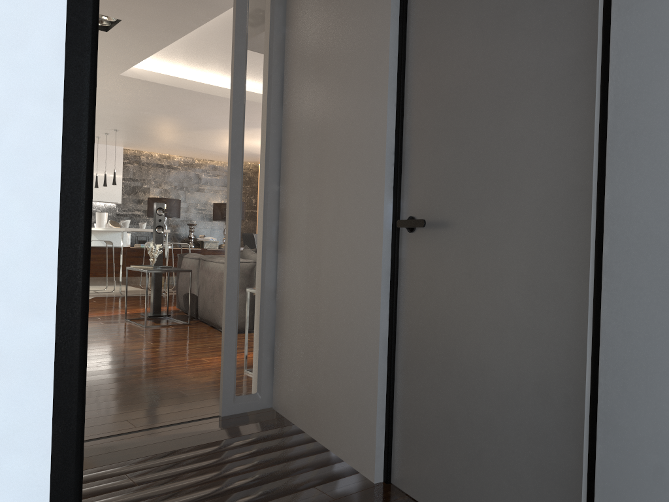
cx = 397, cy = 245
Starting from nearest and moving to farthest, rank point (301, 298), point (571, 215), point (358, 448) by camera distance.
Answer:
point (571, 215) → point (358, 448) → point (301, 298)

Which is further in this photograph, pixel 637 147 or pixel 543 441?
pixel 543 441

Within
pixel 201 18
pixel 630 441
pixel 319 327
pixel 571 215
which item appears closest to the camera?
pixel 630 441

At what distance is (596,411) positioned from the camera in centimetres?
115

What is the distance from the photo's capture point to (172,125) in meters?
8.27

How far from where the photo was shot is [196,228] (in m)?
11.8

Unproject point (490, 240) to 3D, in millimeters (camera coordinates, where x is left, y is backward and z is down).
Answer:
(-276, -1716, -13)

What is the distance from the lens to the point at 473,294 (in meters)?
1.77

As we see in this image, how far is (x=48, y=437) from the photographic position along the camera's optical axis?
1.40ft

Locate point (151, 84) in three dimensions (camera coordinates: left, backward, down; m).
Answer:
(2.62, -6.11, -1.71)

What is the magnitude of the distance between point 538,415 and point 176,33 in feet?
13.9

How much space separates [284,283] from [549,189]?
1.77 metres

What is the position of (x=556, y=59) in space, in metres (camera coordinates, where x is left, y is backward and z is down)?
(-0.42, -1.52, -0.49)

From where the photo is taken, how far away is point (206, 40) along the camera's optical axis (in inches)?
206

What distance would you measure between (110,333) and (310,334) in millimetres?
3355

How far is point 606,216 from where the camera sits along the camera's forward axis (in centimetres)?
109

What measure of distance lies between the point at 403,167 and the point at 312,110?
0.80 m

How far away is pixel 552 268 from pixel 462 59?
2.53 ft

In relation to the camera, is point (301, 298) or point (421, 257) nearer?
point (421, 257)

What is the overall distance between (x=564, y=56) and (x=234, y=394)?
2282 mm

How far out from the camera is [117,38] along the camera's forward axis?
4.72 m

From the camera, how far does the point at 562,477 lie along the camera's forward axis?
1.46 m

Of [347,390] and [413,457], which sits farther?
[347,390]
